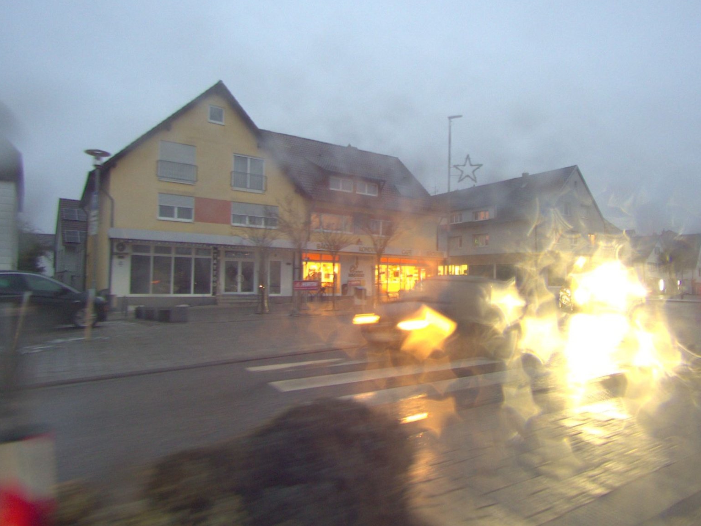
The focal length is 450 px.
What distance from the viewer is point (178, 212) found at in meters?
26.0

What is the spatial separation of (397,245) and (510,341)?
77.6ft

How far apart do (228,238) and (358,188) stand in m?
11.1

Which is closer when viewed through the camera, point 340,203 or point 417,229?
point 340,203

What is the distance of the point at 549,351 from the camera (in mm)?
8199

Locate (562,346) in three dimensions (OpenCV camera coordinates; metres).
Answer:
(4.10, 1.55, 8.65)

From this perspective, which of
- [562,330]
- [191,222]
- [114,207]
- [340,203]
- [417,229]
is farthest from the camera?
[417,229]

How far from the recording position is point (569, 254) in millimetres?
44971

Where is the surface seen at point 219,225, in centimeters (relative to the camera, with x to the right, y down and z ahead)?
(-776, -212, 2690)

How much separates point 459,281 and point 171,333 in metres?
6.19

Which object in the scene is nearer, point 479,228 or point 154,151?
point 154,151

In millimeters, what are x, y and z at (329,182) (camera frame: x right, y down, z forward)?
(-1435, -5456, 31931)

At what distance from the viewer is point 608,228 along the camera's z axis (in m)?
50.7

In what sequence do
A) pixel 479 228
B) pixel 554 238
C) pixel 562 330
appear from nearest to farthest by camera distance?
pixel 562 330 < pixel 554 238 < pixel 479 228

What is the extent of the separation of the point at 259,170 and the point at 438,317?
2314 centimetres

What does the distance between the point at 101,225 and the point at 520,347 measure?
25.1 metres

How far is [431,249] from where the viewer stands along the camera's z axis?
34.4 meters

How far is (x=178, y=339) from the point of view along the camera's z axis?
8.86 meters

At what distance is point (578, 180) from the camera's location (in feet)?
150

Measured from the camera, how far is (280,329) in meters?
10.4

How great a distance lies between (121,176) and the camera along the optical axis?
79.1 feet

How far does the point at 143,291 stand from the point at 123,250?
2.30 metres

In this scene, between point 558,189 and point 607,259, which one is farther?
point 607,259
